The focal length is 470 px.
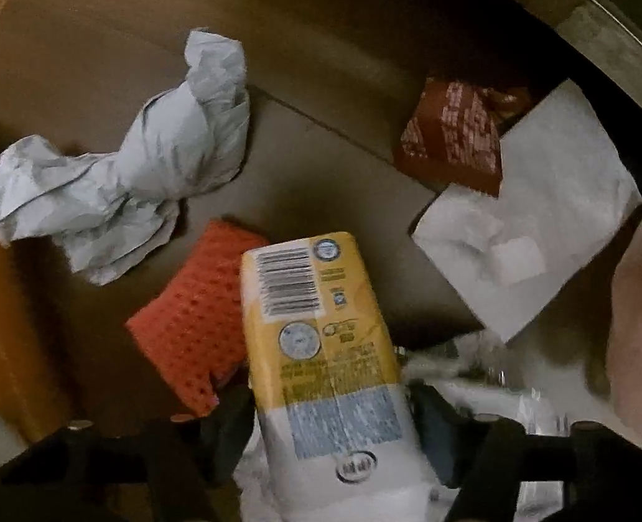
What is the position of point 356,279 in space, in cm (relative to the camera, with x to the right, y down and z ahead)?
(1.2, 0.6, 15.3)

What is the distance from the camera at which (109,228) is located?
7.96 inches

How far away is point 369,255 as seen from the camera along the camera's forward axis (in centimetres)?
23.2

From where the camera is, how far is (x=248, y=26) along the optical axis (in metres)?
0.21

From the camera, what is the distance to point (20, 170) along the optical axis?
6.76 inches

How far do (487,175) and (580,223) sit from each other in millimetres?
83

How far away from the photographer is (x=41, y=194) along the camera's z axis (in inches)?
6.84

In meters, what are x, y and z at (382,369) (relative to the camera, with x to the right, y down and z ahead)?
(0.018, 0.032, 0.134)

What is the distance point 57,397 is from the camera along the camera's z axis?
0.21 metres

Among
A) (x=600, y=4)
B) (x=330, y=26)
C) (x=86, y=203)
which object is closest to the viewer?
(x=600, y=4)

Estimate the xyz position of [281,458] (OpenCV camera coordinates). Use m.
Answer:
(-0.011, 0.055, 0.121)

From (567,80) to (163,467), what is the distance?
0.25 m

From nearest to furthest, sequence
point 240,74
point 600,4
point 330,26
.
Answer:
point 600,4, point 240,74, point 330,26

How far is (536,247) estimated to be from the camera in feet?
0.74

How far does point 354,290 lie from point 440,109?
90mm

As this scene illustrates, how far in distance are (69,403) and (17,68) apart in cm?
19.3

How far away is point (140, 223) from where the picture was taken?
0.681 feet

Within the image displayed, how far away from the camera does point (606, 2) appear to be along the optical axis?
106 mm

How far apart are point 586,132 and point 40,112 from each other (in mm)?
295

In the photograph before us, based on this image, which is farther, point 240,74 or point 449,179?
point 449,179

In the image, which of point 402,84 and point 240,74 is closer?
point 240,74

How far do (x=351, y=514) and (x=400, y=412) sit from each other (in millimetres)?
32
